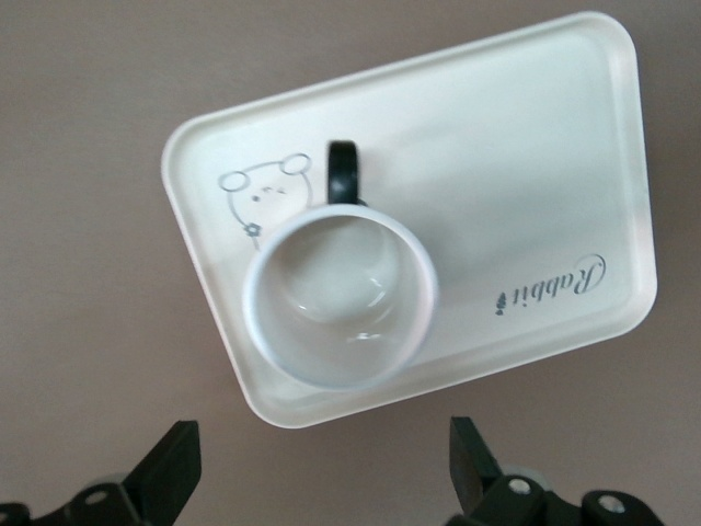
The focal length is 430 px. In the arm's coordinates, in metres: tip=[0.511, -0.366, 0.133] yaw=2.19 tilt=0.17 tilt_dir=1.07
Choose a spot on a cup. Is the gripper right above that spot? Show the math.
Cup: pixel (341, 297)
Spot straight below the gripper: (324, 309)
Offset right in the picture ≈ 0.012 m
Offset up in the picture ≈ 0.008 m
Picture right, in the arm's axes = (cos(yaw), sin(yaw)) = (cos(2.19), sin(2.19)) = (-0.580, 0.814)
Picture up, in the arm's axes = (-sin(yaw), cos(yaw)) = (-0.814, -0.580)
Move = offset right × picture right + offset up × picture up = 0.012 × (-0.580, 0.814) + 0.008 × (-0.814, -0.580) = (-0.013, 0.005) m
New position = tip + move = (0.511, -0.366) + (-0.013, 0.005) = (0.498, -0.361) m
Distance to move = √((-0.013)² + 0.005²) = 0.014 m
Lined up (within 0.02 m)? 0.014 < 0.02, so yes
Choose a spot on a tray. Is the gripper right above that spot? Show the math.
Tray: pixel (526, 164)
Spot straight below the gripper: (324, 309)
Offset right in the picture ≈ 0.140 m
Offset up in the picture ≈ 0.097 m
Picture right, in the arm's axes = (cos(yaw), sin(yaw)) = (cos(2.19), sin(2.19)) = (-0.580, 0.814)
Picture up, in the arm's axes = (-sin(yaw), cos(yaw)) = (-0.814, -0.580)
Move = offset right × picture right + offset up × picture up = 0.140 × (-0.580, 0.814) + 0.097 × (-0.814, -0.580) = (-0.160, 0.058) m
New position = tip + move = (0.511, -0.366) + (-0.160, 0.058) = (0.351, -0.308) m
Distance to move = √((-0.160)² + 0.058²) = 0.170 m
Lined up (within 0.02 m)? 0.170 ≥ 0.02, so no
